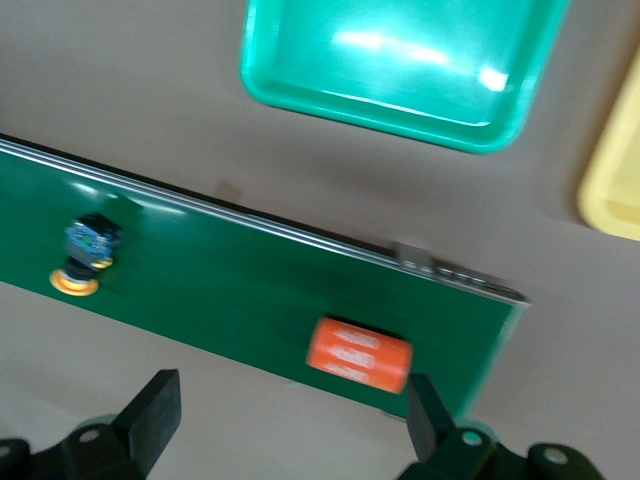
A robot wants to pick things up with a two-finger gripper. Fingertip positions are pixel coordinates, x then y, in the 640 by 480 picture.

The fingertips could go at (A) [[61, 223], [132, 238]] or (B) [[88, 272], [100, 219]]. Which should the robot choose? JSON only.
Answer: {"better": "A", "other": "finger_hits_object"}

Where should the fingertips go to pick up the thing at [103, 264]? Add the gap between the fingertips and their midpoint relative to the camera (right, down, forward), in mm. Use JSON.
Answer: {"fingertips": [[68, 226], [119, 267]], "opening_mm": 64, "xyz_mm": [-226, 5, 380]}

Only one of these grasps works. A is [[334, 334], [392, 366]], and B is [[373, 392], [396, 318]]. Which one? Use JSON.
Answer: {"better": "B", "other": "too_narrow"}

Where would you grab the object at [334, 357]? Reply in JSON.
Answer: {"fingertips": [[342, 384], [370, 308]]}

